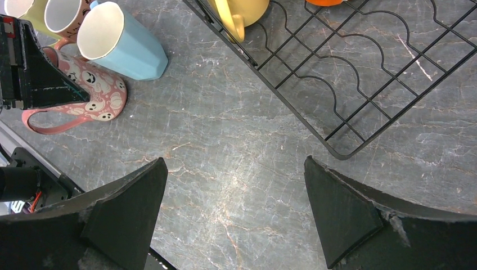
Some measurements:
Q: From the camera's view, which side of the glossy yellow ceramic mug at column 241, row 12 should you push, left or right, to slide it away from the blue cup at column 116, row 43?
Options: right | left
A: left
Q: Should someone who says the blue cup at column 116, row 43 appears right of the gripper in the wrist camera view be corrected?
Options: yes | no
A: yes
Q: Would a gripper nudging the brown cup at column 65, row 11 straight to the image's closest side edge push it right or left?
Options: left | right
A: left
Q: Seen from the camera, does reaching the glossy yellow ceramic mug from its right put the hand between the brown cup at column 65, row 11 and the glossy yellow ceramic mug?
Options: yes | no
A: no
